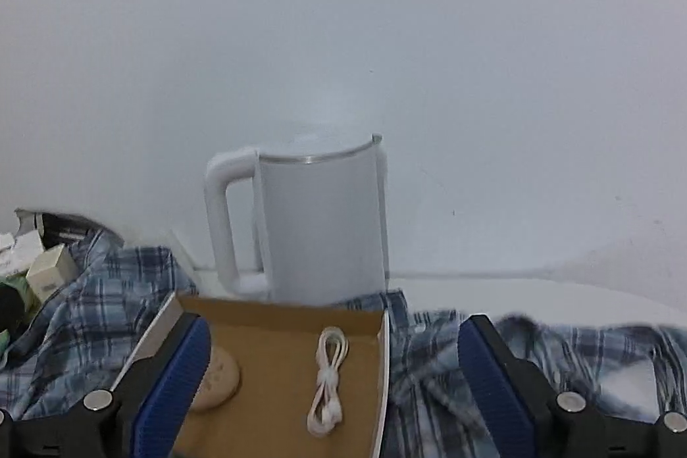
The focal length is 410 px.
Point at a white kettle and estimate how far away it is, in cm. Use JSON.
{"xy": [319, 186], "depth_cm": 39.4}
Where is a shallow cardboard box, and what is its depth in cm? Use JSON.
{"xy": [257, 430], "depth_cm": 31.7}
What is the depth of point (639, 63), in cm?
37.4
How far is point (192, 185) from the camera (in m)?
0.561
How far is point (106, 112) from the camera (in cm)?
53.3
